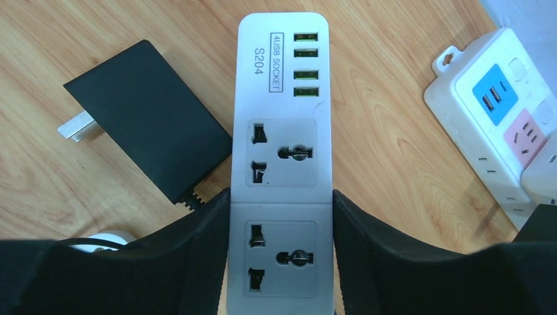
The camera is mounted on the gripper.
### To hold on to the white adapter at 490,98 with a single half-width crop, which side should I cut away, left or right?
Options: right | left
left

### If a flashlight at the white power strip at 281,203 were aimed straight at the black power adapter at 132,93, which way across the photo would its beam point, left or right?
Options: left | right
left

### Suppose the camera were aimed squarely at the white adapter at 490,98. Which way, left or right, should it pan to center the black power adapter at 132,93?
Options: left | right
left

